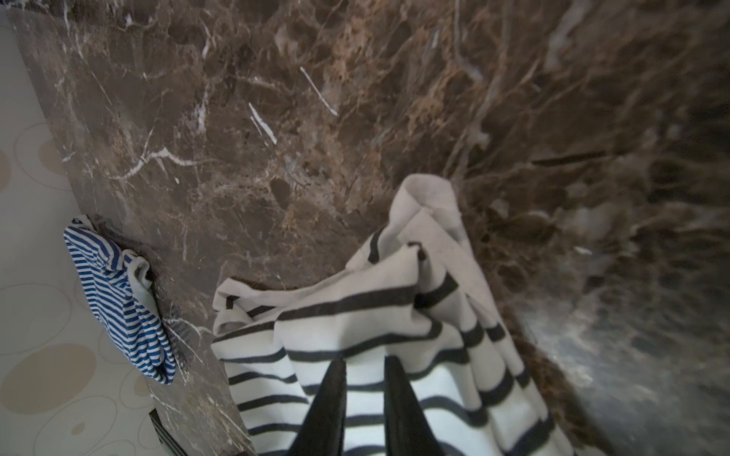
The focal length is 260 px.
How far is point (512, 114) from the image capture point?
0.260 ft

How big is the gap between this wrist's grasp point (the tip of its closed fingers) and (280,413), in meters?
0.131

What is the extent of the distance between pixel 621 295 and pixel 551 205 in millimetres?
32

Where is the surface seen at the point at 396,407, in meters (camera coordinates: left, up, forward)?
(-0.009, -0.047, 0.072)

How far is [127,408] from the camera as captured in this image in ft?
1.749

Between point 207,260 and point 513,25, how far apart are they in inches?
9.45

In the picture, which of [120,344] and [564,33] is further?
[120,344]

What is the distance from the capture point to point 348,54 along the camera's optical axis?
102mm

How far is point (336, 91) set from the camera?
0.109 meters

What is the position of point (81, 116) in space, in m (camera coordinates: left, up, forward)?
(0.316, 0.115, 0.286)

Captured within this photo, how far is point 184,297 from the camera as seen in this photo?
0.266 meters

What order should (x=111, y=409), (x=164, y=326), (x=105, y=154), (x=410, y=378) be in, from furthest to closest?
(x=111, y=409)
(x=164, y=326)
(x=105, y=154)
(x=410, y=378)

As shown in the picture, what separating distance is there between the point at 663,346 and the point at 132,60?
32.4cm

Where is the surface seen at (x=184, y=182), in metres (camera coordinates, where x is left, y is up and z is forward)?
(0.142, 0.032, 0.202)

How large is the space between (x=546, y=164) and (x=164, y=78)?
231mm

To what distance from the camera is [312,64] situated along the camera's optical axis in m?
0.112

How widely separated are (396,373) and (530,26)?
0.341 ft

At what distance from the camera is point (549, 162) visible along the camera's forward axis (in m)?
0.078

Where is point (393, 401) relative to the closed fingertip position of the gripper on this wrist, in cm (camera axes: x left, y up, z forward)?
(-0.8, 0.4, -2.2)

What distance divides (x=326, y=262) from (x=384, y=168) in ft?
0.199

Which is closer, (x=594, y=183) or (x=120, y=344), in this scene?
(x=594, y=183)

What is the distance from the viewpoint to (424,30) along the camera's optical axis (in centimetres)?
8.6

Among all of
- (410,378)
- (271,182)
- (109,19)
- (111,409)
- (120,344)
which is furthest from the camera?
(111,409)

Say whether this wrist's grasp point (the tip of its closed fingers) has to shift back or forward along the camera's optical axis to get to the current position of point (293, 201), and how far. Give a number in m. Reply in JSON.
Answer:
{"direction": "forward", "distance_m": 0.046}

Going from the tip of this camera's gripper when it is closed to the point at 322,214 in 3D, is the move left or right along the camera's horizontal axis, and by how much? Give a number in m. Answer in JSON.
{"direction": "left", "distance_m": 0.022}

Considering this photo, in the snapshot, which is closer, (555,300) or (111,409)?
(555,300)

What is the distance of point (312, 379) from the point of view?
4.89 inches
